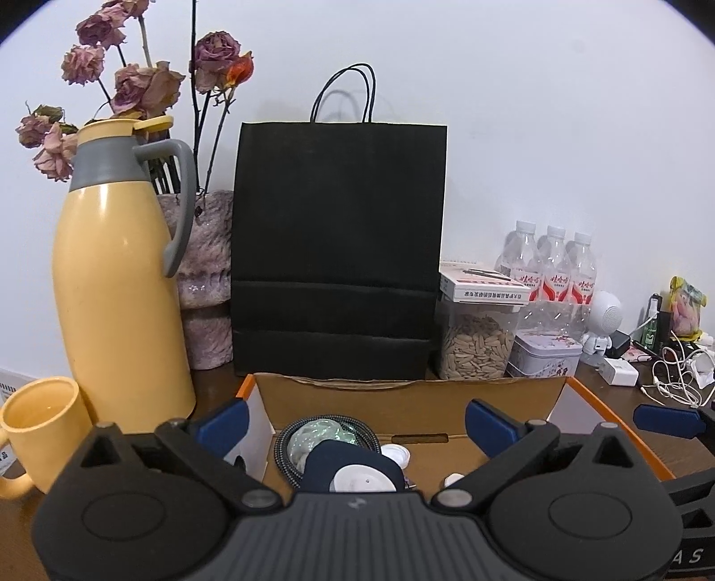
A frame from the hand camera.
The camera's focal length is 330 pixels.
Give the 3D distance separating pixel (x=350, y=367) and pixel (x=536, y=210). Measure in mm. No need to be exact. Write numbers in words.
Three hundred ninety-four millimetres
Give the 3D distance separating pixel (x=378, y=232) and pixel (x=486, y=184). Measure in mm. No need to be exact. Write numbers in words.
Two hundred twenty-six millimetres
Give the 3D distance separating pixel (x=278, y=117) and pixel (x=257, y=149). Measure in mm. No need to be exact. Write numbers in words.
One hundred twenty-two millimetres
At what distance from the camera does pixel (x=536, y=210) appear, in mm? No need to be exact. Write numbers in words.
Four hundred seventy-two millimetres
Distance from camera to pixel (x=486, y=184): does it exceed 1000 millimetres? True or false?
False
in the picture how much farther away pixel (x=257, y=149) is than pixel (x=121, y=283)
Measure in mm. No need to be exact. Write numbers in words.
One hundred thirteen millimetres
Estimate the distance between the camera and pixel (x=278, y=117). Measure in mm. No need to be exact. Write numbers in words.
Four hundred sixteen millimetres
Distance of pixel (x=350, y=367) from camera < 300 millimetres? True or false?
False
